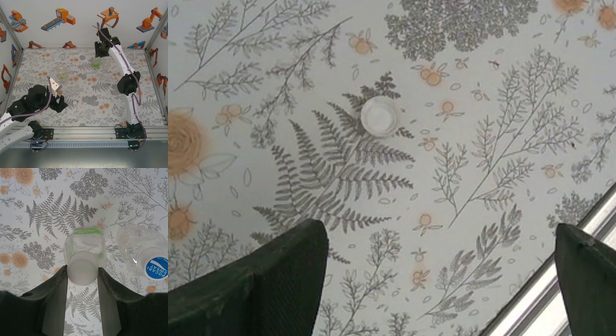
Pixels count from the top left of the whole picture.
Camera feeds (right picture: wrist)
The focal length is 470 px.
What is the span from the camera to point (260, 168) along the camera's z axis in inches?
13.51

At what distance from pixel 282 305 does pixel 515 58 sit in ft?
1.014

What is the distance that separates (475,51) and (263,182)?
0.191 metres

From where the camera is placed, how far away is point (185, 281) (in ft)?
1.079

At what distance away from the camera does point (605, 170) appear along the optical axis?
0.364 metres

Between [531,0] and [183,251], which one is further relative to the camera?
[531,0]

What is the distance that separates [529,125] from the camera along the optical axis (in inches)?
14.32

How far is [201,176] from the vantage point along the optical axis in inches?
13.35

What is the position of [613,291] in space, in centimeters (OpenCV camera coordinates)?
(4.8, 2.7, 9.7)

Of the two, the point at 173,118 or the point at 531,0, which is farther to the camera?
the point at 531,0

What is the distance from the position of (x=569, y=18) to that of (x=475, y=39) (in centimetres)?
8.6

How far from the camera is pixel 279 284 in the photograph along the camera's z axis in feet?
0.377

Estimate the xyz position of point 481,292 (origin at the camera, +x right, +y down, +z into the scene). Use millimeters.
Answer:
(67, 93, 343)

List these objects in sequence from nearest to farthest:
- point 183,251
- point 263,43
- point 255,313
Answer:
1. point 255,313
2. point 183,251
3. point 263,43

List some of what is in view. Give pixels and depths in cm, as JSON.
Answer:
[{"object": "white cap", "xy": [378, 115], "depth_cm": 34.8}]

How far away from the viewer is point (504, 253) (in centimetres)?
34.8

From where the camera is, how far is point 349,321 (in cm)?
33.4

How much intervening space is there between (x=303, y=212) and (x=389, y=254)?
69mm
